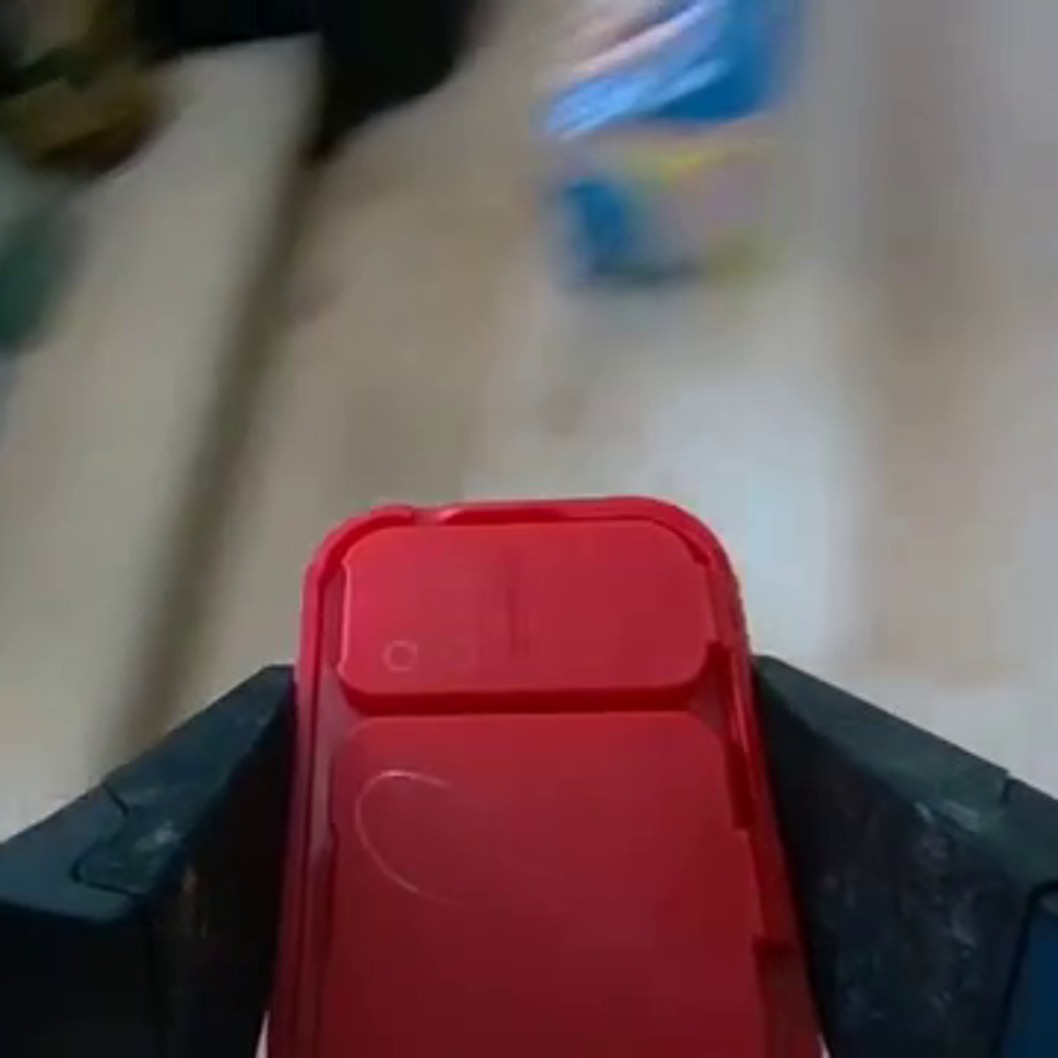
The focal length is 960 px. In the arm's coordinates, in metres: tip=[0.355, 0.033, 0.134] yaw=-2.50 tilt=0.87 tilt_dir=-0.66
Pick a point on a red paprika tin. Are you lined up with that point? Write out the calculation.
Red paprika tin: pixel (527, 771)
Where the gripper would land if it went straight down: (511, 702)
Offset right in the picture ≈ 0.005 m
Offset up in the picture ≈ -0.012 m
Picture right, in the arm's axes = (cos(yaw), sin(yaw)) = (cos(-2.50), sin(-2.50)) = (-0.801, -0.598)
Picture up, in the arm's axes = (-sin(yaw), cos(yaw)) = (0.598, -0.801)
Move = offset right × picture right + offset up × picture up = 0.005 × (-0.801, -0.598) + (-0.012) × (0.598, -0.801) = (-0.011, 0.007) m
Target = tip + move = (0.355, 0.033) + (-0.011, 0.007) = (0.344, 0.040) m
Distance to move = √((-0.011)² + 0.007²) = 0.013 m
Lined up (within 0.02 m)? 0.013 < 0.02, so yes
